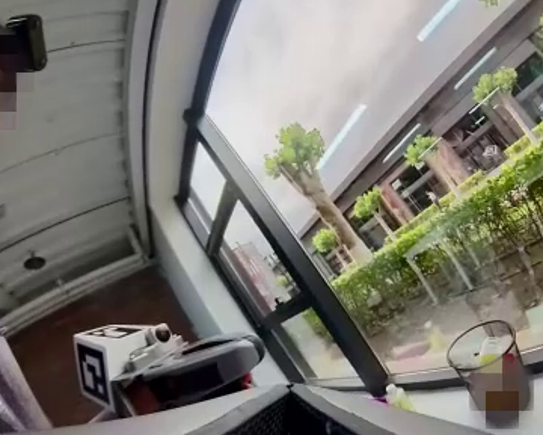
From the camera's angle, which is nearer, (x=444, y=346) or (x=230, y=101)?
(x=444, y=346)

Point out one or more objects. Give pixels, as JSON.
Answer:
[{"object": "bin", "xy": [487, 366]}]

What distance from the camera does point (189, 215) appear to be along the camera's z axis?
6.164ft

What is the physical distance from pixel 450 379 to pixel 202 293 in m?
1.545

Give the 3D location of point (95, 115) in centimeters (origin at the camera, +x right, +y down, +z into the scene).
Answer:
(-110.5, -70.4, 129.1)

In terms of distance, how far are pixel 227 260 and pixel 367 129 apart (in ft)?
4.175

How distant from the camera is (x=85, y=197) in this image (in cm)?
163.4

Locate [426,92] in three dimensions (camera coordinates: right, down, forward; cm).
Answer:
(49.2, -43.9, 66.1)

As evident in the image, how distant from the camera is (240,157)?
4.278 ft

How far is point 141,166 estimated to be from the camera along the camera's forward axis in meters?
1.602

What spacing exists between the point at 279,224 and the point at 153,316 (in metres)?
1.851

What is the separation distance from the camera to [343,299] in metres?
1.024

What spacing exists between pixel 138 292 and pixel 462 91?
2793 millimetres

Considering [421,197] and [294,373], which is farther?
[294,373]

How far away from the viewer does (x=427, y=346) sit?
740mm

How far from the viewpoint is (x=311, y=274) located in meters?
1.025

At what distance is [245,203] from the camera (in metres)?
1.162

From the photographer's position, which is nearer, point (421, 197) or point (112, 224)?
point (421, 197)
